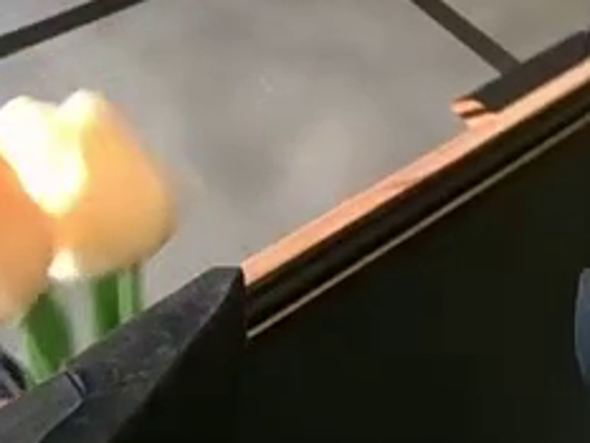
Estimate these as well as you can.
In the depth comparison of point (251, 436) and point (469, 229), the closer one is point (251, 436).
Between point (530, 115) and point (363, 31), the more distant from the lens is point (363, 31).
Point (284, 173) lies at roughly one hundred seventy-three centimetres from the camera.
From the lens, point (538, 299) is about fifty-four centimetres away.
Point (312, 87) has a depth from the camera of one hundred eighty-nine centimetres.
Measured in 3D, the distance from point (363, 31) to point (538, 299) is one hundred fifty-six centimetres.
